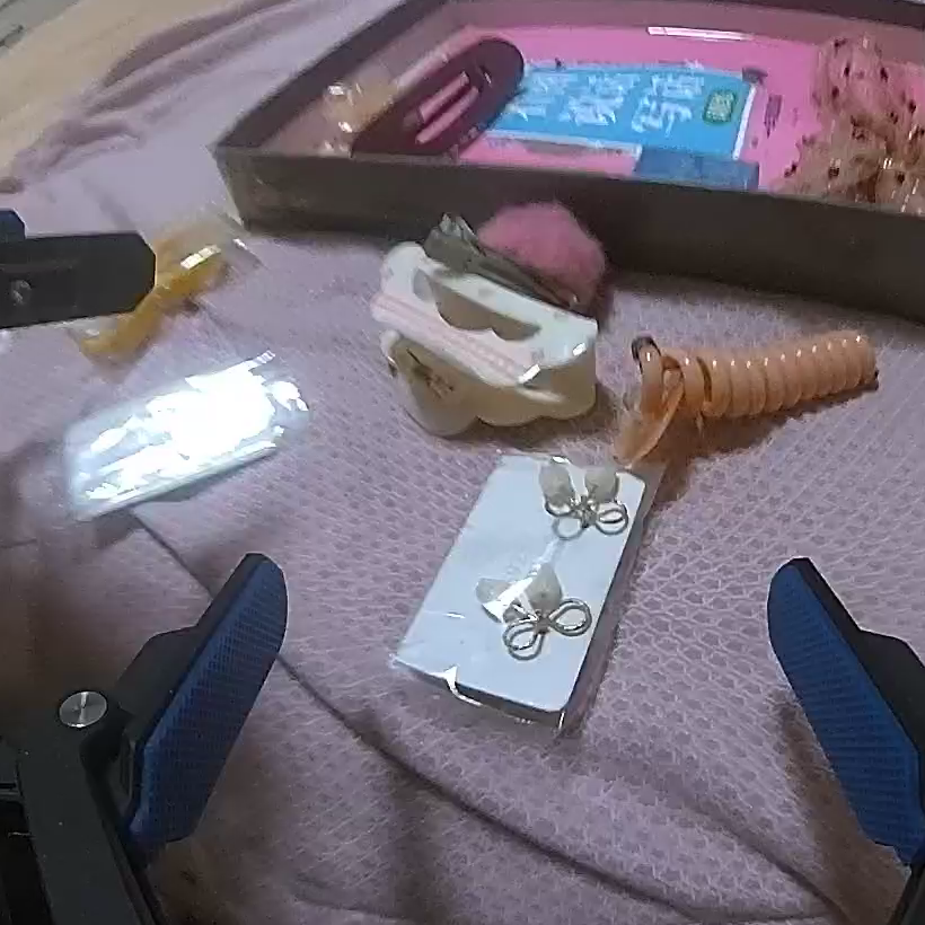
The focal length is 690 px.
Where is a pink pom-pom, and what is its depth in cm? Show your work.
Position in the image: (542, 236)
Endpoints: (501, 211), (602, 278)
Size in the image = √((602 − 501)² + (278 − 211)²) = 121 px
Physical size ≈ 3.7 cm
Depth = focal length × physical size ÷ size in the image = 690 × 3.7 ÷ 121 = 21.1 cm
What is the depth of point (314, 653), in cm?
15.4
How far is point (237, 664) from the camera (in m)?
0.091
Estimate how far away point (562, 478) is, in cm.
17.0
